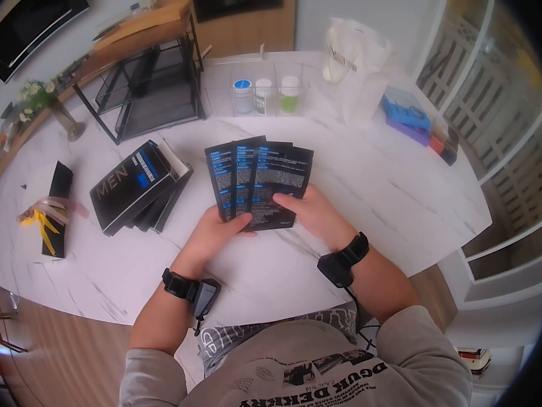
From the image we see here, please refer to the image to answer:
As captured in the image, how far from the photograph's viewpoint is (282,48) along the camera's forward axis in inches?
54.50

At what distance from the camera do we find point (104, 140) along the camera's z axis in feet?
1.728

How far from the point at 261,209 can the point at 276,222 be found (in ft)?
0.153

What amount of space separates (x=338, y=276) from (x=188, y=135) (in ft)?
1.626

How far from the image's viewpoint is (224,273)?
37.9 centimetres

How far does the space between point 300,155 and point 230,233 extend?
0.558 feet

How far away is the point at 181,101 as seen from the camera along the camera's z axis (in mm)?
485

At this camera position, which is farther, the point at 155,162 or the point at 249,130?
the point at 249,130

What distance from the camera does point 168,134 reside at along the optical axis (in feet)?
1.708

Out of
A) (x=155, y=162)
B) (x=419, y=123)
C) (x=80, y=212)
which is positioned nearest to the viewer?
(x=155, y=162)

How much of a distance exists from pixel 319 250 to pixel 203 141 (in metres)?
0.385

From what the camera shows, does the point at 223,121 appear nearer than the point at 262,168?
No

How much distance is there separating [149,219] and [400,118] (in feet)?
2.402

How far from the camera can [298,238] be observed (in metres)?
0.410

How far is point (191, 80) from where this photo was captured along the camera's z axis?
479 millimetres

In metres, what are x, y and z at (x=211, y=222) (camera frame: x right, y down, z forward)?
(-0.095, 0.031, 0.326)

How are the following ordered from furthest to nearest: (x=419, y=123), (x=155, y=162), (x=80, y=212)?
(x=419, y=123), (x=80, y=212), (x=155, y=162)

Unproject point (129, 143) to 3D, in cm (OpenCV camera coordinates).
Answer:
(-42.5, -18.2, 50.7)

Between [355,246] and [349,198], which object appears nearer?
[355,246]

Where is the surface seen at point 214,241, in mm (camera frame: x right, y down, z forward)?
(-90, 62, 322)

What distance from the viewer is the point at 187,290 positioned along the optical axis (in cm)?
30.8

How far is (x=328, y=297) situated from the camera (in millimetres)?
369

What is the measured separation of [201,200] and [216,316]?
248 millimetres
